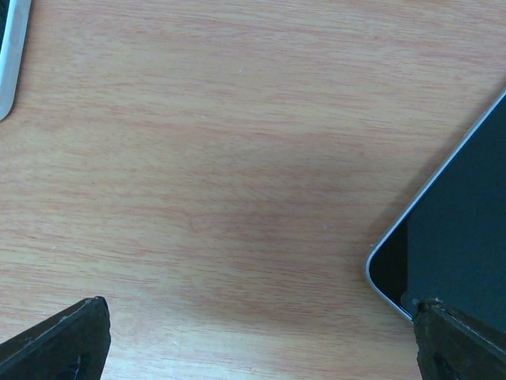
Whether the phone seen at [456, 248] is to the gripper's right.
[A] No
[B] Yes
[B]
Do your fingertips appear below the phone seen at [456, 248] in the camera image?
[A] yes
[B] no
[A]
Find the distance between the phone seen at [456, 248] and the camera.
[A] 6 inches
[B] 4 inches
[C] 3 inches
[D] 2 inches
[A]
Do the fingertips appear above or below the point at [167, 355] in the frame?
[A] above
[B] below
[A]
